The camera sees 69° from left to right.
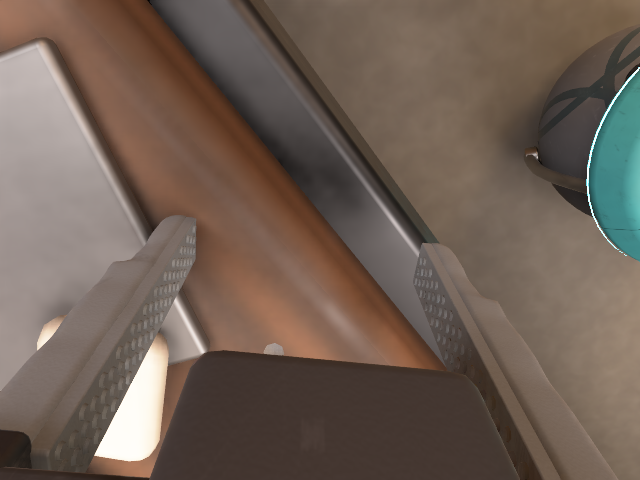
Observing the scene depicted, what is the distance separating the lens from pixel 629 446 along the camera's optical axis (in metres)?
1.32

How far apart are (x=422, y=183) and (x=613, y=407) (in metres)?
0.86

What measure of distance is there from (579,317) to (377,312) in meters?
1.14

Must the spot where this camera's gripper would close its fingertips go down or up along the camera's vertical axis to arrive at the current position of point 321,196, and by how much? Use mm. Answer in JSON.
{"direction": "up", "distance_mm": 24}

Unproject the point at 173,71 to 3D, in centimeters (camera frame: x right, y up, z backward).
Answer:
(-4.9, 5.6, -15.4)

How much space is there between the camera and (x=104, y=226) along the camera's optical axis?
0.16m

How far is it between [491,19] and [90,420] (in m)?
0.98

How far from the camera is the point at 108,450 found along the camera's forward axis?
0.573 feet

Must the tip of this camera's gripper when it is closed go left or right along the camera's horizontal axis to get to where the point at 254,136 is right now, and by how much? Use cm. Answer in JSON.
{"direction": "left", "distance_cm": 2.3}

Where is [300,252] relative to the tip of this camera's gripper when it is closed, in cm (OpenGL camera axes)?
(-0.3, -0.1, -0.3)

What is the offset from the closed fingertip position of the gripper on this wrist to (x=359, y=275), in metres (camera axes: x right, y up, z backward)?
(0.022, -0.012, -0.034)

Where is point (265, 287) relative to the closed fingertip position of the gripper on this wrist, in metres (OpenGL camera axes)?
(-0.016, -0.014, -0.004)

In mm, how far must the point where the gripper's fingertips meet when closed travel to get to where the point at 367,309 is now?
39

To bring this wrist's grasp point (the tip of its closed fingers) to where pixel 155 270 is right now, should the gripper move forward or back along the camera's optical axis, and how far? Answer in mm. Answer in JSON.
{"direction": "back", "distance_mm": 43}

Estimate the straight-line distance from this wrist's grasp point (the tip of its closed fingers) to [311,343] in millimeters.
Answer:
40

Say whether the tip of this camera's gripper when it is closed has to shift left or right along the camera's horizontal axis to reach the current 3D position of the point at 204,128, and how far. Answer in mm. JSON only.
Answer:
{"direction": "left", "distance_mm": 35}

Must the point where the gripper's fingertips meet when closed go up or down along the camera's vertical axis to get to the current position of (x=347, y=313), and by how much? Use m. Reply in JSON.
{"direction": "down", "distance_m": 0.025}

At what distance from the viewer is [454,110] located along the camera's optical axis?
3.088ft

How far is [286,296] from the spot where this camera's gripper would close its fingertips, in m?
0.02

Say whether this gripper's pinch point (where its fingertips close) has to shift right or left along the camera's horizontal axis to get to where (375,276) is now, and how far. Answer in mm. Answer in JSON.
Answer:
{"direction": "right", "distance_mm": 32}
